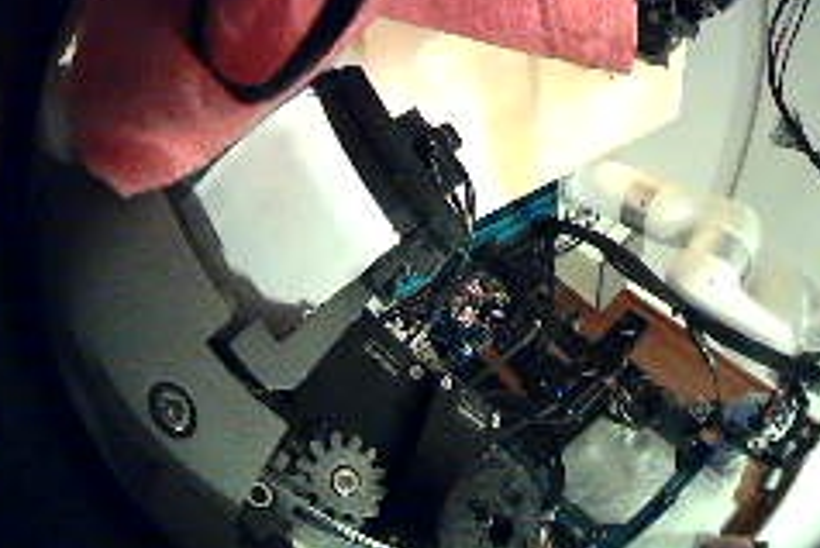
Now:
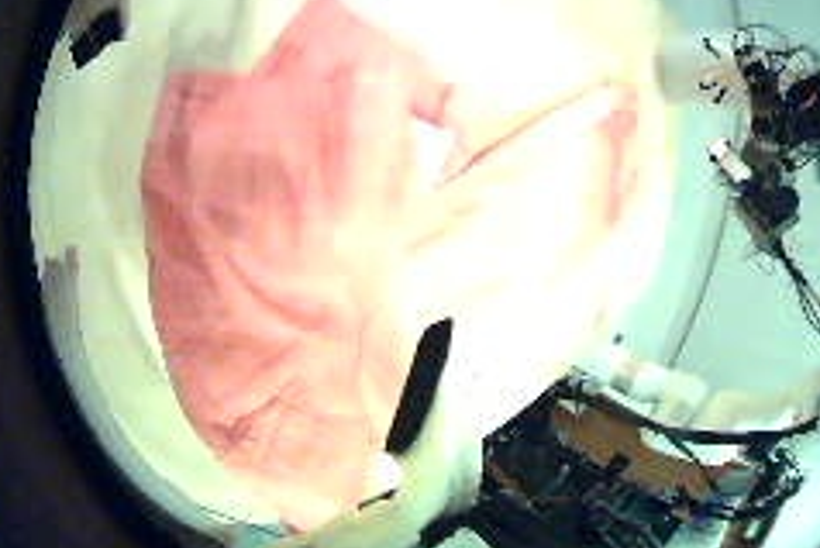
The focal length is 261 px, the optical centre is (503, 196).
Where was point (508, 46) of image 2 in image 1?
out of view
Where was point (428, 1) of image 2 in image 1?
out of view
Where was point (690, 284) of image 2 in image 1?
[724, 156]
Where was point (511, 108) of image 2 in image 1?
out of view
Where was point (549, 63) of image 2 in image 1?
out of view
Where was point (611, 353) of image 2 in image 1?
[616, 172]
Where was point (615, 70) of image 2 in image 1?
out of view
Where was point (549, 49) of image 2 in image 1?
out of view
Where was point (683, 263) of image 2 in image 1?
[715, 130]
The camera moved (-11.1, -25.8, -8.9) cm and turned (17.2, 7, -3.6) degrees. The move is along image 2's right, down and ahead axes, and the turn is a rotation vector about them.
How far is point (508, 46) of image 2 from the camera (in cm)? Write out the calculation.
In image 1: out of view, so can't triangulate
Estimated depth ≈ 21.6 cm
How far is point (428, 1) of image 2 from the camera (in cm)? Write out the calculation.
In image 1: out of view, so can't triangulate
Estimated depth ≈ 16.1 cm
